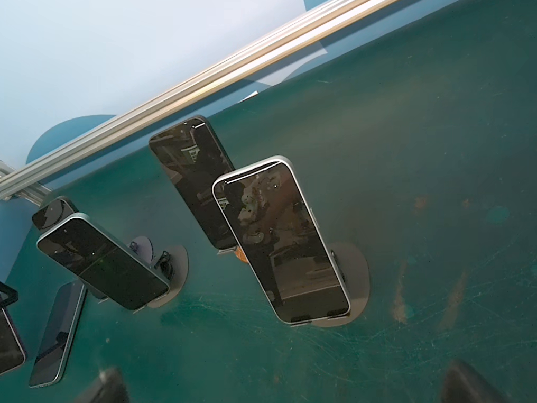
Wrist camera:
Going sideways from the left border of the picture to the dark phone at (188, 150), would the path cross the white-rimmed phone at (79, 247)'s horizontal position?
Yes.
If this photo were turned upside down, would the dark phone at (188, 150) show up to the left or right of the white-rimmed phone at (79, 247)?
Left.
